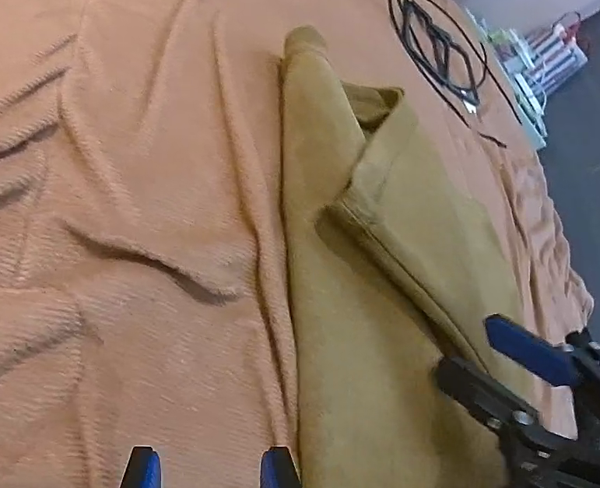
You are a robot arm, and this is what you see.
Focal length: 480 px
1. Report the depth value at point <71, 62>.
17.4 cm
2. If I drew a straight line from point <88, 423> to point <422, 444>, how long would it be?
14.6 cm
3. Is the gap between the camera and point <298, 146> smaller than 10 cm? (Y/N)
N
4. Quick one: depth of point <88, 423>?
11.8 cm
5. I need to know if point <375, 183> is closer than 10 cm to the camera. (Y/N)
N
6. If you measured from the camera, would point <422, 444> or point <235, 84> be closer?
point <422, 444>
7. Depth of point <354, 161> from the viewer?
22.9 cm
